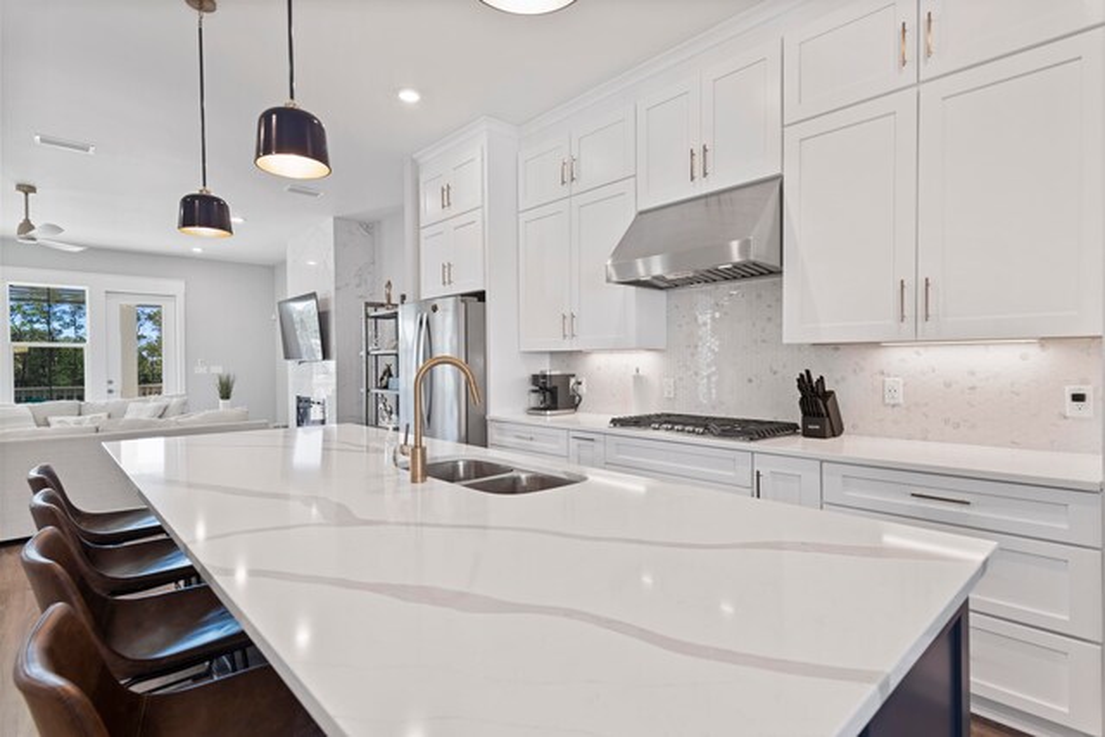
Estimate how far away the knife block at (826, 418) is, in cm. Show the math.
Edge pixels: (827, 391), (826, 439)
Real size ≈ 21.0 cm
Size in the image = √((827 − 826)² + (439 − 391)²) = 48 px
Focal length ≈ 580 px
Distance = focal length × real size ÷ size in the image = 580 × 21.0 ÷ 48 = 253.8 cm
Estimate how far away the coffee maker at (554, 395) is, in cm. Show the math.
Edge pixels: (529, 393), (581, 393)
Real size ≈ 34.0 cm
Size in the image = 581 − 529 = 52 px
Distance = focal length × real size ÷ size in the image = 580 × 34.0 ÷ 52 = 379.2 cm
